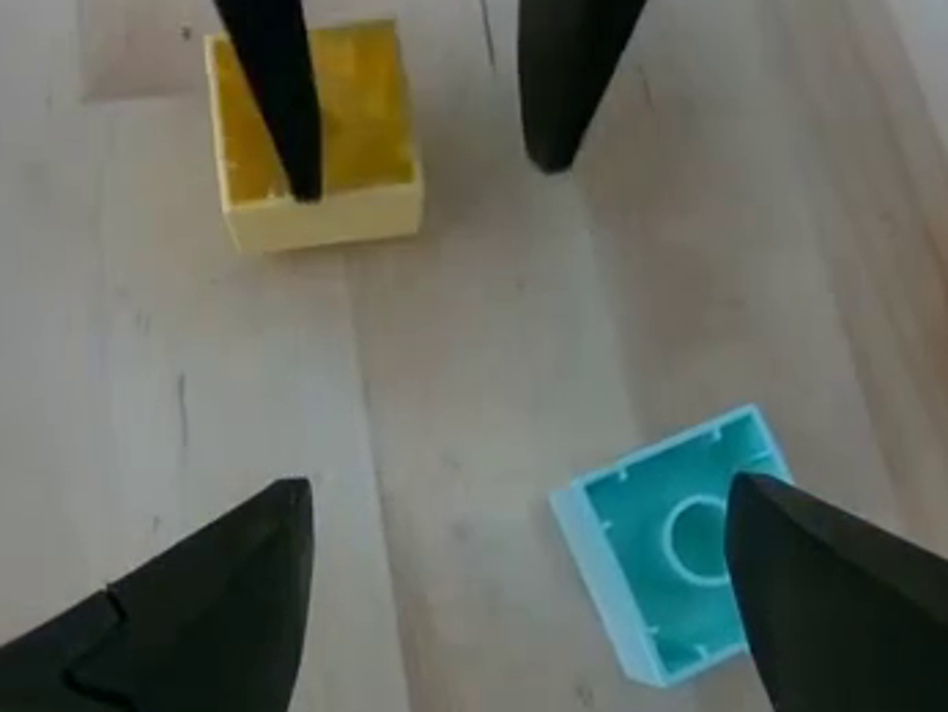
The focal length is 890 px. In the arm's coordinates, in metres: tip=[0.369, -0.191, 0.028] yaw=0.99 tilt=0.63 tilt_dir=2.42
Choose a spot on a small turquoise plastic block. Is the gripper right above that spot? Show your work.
Small turquoise plastic block: at (675, 538)
Where the gripper would land: (482, 537)
Offset right in the image ≈ 0.026 m
Offset up in the image ≈ -0.002 m
Image right, in the arm's axes = (cos(yaw), sin(yaw)) = (cos(0.99), sin(0.99)) = (0.549, 0.836)
Image up, in the arm's axes = (-sin(yaw), cos(yaw)) = (-0.836, 0.549)
Move = offset right * image right + offset up * image up = 0.026 * (0.549, 0.836) + (-0.002) * (-0.836, 0.549) = (0.016, 0.021) m
New position = tip + move = (0.369, -0.191) + (0.016, 0.021) = (0.385, -0.170) m
Distance to move = sqrt(0.016^2 + 0.021^2) = 0.026 m
Lined up (within 0.02 m)? 0.026 >= 0.02, so no
